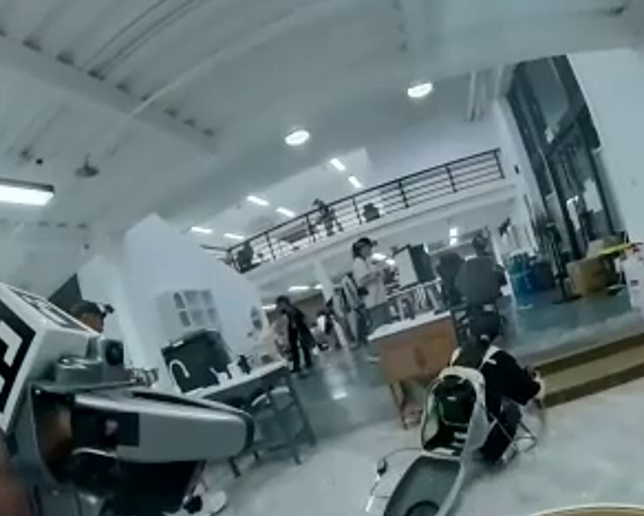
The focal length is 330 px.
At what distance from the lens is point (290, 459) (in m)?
2.573

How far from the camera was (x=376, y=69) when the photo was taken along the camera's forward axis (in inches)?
108.95

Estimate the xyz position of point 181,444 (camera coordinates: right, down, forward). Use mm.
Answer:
(-90, 103, 183)

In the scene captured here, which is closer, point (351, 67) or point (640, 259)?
point (640, 259)

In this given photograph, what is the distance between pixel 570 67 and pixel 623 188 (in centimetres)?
215.8

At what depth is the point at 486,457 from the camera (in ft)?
4.283

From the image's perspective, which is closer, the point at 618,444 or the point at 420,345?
the point at 618,444

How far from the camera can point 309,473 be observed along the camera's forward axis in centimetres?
215.5

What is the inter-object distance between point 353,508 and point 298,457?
118.1 centimetres

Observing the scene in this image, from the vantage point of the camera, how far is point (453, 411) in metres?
1.334

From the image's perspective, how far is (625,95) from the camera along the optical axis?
2424 mm

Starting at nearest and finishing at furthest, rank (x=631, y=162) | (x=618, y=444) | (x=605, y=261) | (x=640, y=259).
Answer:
(x=618, y=444)
(x=640, y=259)
(x=631, y=162)
(x=605, y=261)

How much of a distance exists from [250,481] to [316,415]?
0.829 metres

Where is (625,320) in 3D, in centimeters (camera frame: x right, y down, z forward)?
(234.9, 35.5, 189.2)

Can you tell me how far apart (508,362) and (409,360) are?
0.957 metres

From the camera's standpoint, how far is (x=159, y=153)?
307.1cm

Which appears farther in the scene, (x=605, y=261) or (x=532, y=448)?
(x=605, y=261)

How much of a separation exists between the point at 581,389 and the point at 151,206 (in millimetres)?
4122

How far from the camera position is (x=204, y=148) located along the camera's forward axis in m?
3.136

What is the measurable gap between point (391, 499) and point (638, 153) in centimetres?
377.1

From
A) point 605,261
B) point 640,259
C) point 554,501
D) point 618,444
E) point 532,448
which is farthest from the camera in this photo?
point 605,261

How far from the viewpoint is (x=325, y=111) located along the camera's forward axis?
115.86 inches

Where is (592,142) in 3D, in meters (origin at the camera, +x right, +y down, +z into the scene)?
(3.562, -1.924, 3.791)
